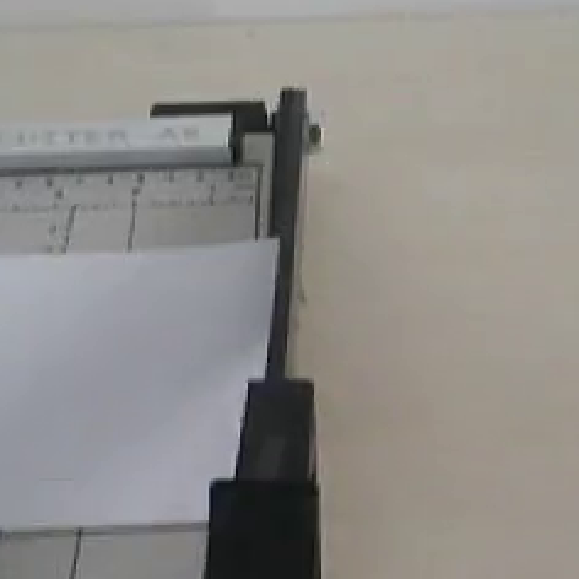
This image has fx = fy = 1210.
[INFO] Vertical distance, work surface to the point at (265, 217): 3.5 cm
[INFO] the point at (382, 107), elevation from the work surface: 0.0 cm
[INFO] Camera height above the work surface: 27.2 cm
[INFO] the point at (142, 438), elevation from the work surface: 3.6 cm
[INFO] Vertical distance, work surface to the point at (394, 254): 0.0 cm
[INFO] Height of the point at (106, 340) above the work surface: 3.6 cm
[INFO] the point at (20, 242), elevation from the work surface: 3.5 cm
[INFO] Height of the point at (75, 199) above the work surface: 3.6 cm
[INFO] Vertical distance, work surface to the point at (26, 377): 3.6 cm
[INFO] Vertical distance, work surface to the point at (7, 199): 3.6 cm
